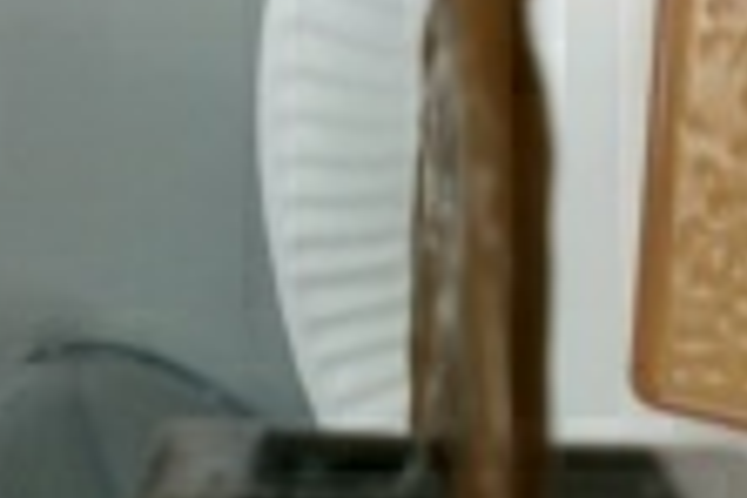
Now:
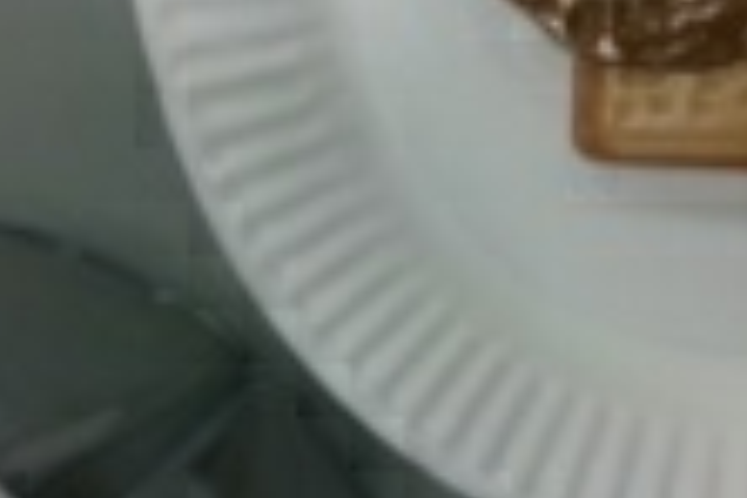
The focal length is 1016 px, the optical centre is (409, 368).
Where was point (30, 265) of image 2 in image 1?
[174, 397]
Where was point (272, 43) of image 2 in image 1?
[373, 245]
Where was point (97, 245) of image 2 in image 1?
[228, 388]
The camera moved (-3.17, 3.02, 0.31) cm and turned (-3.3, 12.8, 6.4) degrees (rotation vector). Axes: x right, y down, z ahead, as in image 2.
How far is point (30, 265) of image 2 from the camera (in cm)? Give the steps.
In image 1: (174, 397)
Lens distortion: small
With the camera's turn undone = (174, 397) rotated by (3.3, -12.8, -6.4) degrees = (-80, 380)
Parallax in y = 380 - 265 = 115 px
Pixels from centre = 380 - 368 = 12 px
Depth = (focal length * move down - pixels from centre * move ahead) / parallax = (1016 * 3.02 - 12 * 0.31) / 115 = (3068.32 - 3.72) / 115 = 3064.6 / 115 = 26.6 cm
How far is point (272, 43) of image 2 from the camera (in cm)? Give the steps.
In image 1: (373, 245)
Lens distortion: small
With the camera's turn undone = (373, 245) rotated by (3.3, -12.8, -6.4) degrees = (121, 198)
Parallax in y = 198 - 43 = 155 px
Pixels from centre = 198 - 368 = -170 px
Depth = (focal length * move down - pixels from centre * move ahead) / parallax = (1016 * 3.02 - (-170) * 0.31) / 155 = (3068.32 - (-52.7)) / 155 = 3121.02 / 155 = 20.1 cm
